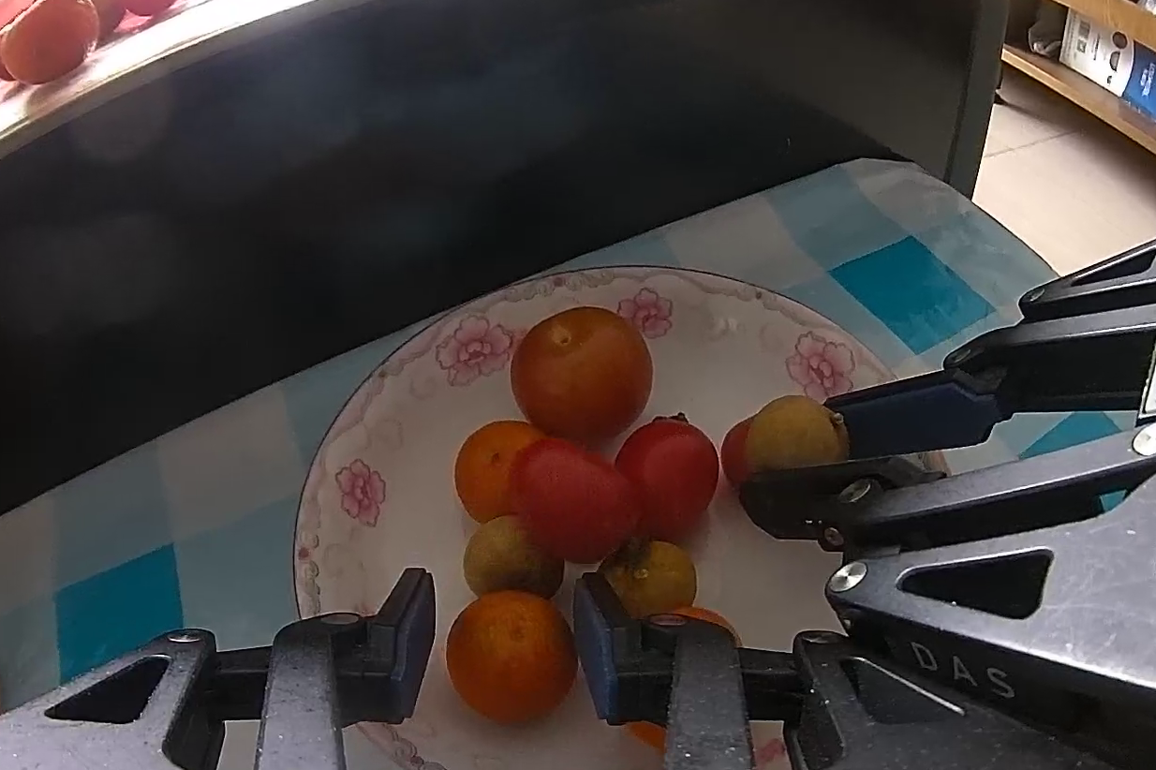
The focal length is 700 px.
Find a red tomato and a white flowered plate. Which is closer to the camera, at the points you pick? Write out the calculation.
Red tomato: at (669, 459), depth ≈ 18.6 cm
White flowered plate: at (732, 346), depth ≈ 22.6 cm
Depths: 18.6 < 22.6
Answer: red tomato
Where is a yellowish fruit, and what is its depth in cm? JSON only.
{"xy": [793, 430], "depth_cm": 15.9}
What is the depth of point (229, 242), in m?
0.212
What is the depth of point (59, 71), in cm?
18.0
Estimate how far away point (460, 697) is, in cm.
16.9
